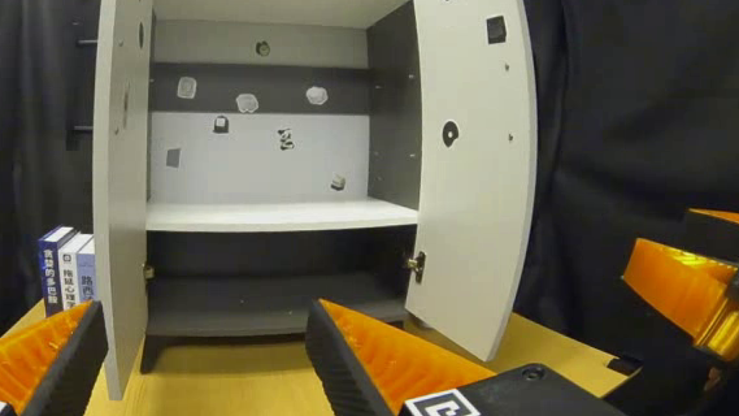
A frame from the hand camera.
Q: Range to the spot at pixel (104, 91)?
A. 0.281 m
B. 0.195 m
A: A.
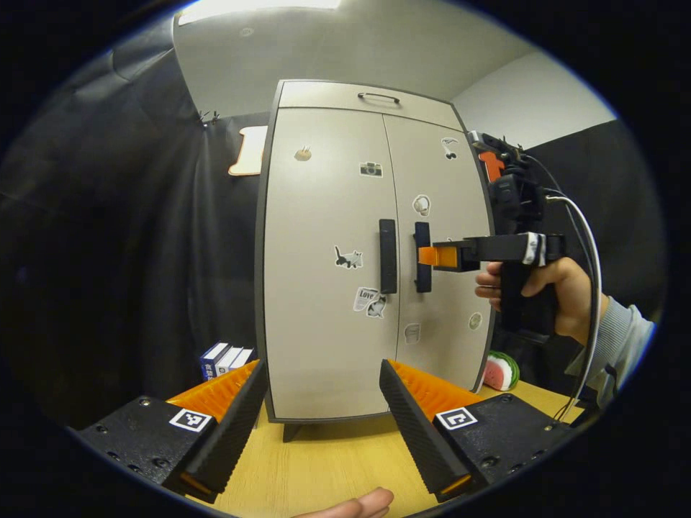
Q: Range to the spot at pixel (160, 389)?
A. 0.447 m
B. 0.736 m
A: A.
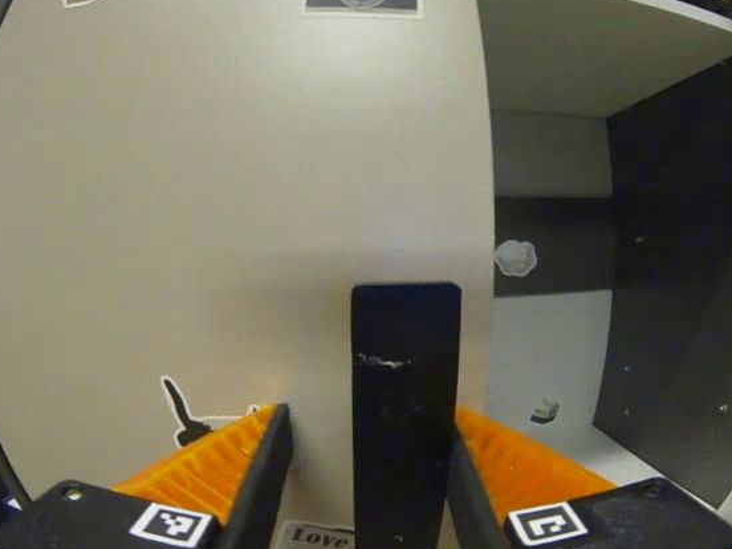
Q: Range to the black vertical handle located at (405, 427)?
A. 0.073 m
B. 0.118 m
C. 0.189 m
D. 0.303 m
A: B.
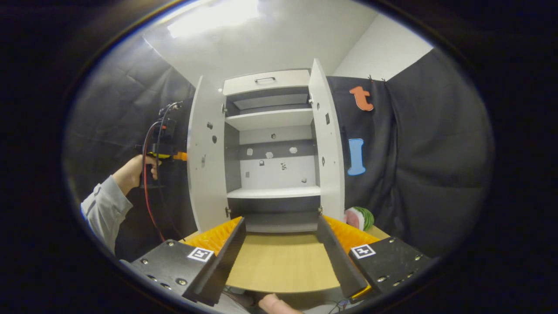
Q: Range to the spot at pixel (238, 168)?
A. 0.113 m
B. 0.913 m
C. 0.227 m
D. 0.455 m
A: B.
